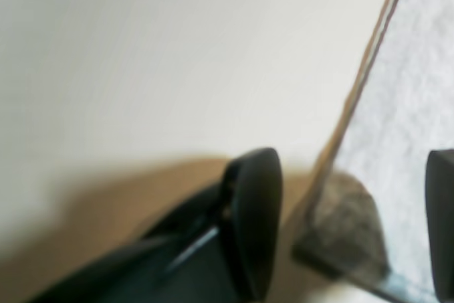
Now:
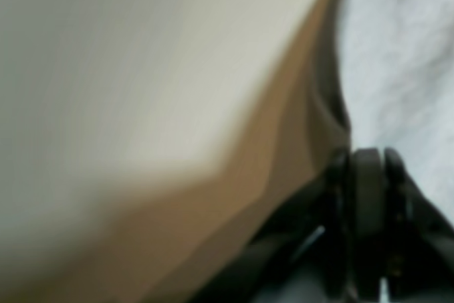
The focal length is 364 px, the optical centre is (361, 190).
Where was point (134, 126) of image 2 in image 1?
[200, 116]
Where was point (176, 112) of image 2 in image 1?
[242, 108]
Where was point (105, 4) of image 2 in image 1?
out of view
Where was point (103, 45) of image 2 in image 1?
[177, 33]
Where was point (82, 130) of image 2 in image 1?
[148, 114]
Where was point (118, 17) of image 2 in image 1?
[193, 9]
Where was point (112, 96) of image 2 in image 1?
[181, 84]
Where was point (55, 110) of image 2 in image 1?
[123, 90]
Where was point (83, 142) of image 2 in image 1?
[148, 126]
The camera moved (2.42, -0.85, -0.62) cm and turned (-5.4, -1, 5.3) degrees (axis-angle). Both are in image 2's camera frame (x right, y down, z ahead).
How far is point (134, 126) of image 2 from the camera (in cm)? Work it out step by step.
Match in image 1: (200, 116)
Lens distortion: small
Corrected for the turn = (200, 116) rotated by (5.4, 1, -5.3) degrees = (196, 96)
Parallax in x = 196 - 134 = 62 px
Pixels from centre = 196 - 361 = -165 px
Depth = (focal length * move right - pixels from centre * move ahead) / parallax = (364 * 2.42 - (-165) * (-0.62)) / 62 = (880.88 - 102.3) / 62 = 778.58 / 62 = 12.6 cm
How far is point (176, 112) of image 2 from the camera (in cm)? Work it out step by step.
Match in image 1: (242, 108)
Lens distortion: small
Corrected for the turn = (242, 108) rotated by (5.4, 1, -5.3) degrees = (237, 83)
Parallax in x = 237 - 176 = 61 px
Pixels from centre = 237 - 361 = -124 px
Depth = (focal length * move right - pixels from centre * move ahead) / parallax = (364 * 2.42 - (-124) * (-0.62)) / 61 = (880.88 - 76.88) / 61 = 804 / 61 = 13.2 cm
